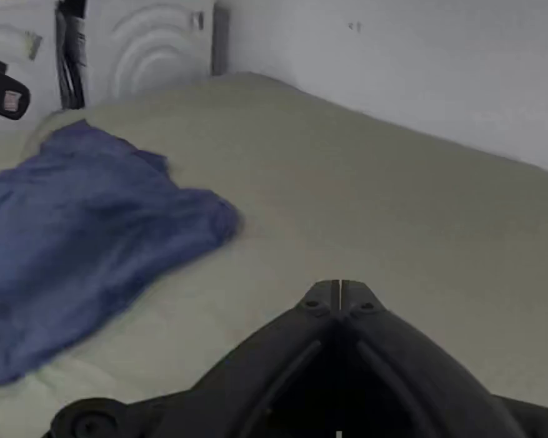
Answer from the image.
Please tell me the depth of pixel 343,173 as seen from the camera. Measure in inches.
28.2
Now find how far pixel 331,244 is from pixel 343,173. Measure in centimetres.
23.6
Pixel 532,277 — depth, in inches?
17.9
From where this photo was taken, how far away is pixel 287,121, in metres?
0.941
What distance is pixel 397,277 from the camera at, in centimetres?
47.5
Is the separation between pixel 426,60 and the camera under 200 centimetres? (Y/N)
Y
